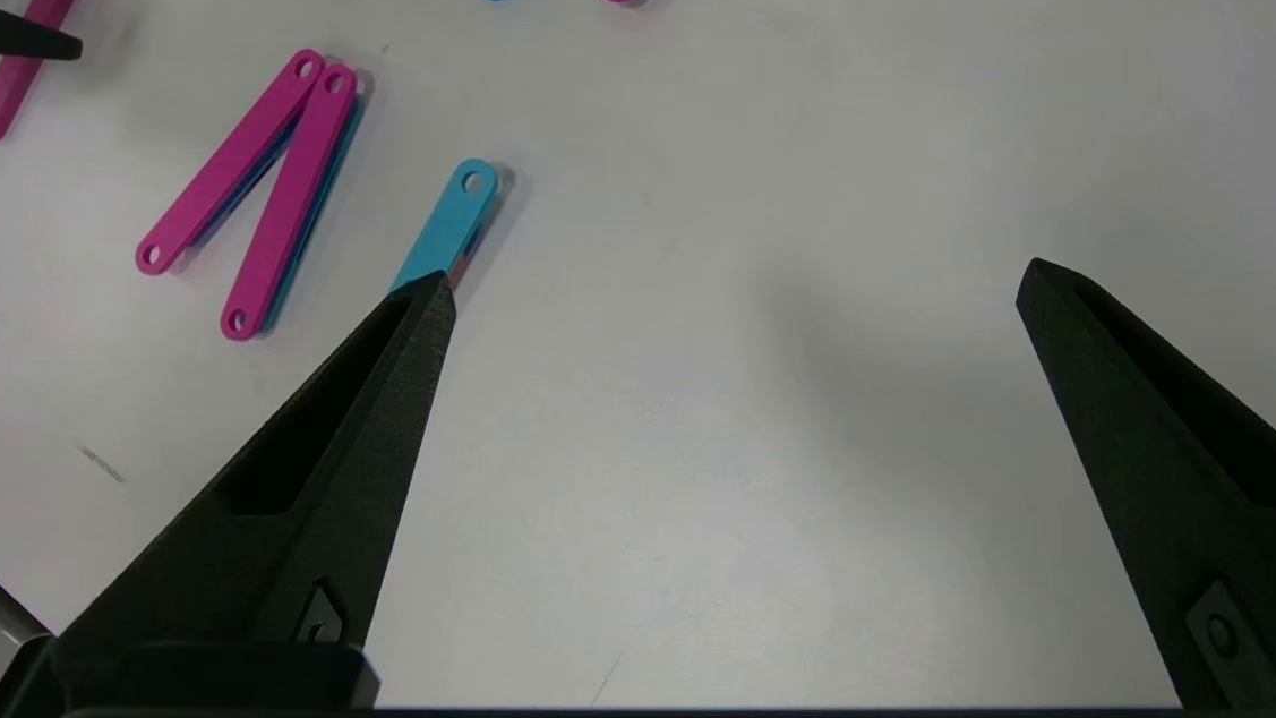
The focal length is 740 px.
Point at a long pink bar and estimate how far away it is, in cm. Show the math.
Position in the image: (199, 204)
Endpoints: (143, 272), (320, 56)
Span in pixels = sqrt((320 - 143)^2 + (272 - 56)^2) = 279 px
Physical span: about 12.9 cm
Distance from the camera = focal length * physical span / span in pixels = 740 * 12.9 / 279 = 34.2 cm
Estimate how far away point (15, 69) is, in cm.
39.3
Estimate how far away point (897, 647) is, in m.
0.233
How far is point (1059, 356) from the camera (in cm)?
11.1
